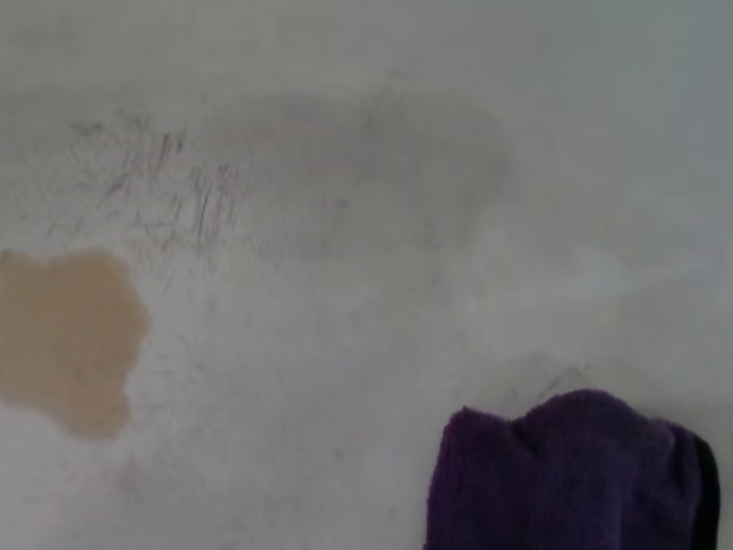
<question>How much further from the lens than the tan blotch located at (67, 336) is pixel (411, 8)? Tell me briefly.</question>
<answer>With the tan blotch located at (67, 336) set to zero depth, pixel (411, 8) sits at 0.053m.</answer>
<question>How much further from the lens than pixel (339, 438) is pixel (408, 115)? Tell me briefly.</question>
<answer>With pixel (339, 438) set to zero depth, pixel (408, 115) sits at 0.049m.</answer>
<question>What depth would a depth sensor at the camera report for pixel (354, 187)? Tell me briefly.</question>
<answer>Measured from the camera, pixel (354, 187) is 0.259m away.</answer>
<question>What distance separates pixel (640, 196) from the camera? Tell me briefly.</question>
<answer>From where the picture was taken, pixel (640, 196) is about 0.253m away.</answer>
<question>How far is pixel (700, 256) from me, looking through this camera? Tell me briefly.</question>
<answer>The estimated depth of pixel (700, 256) from the camera is 0.243m.</answer>
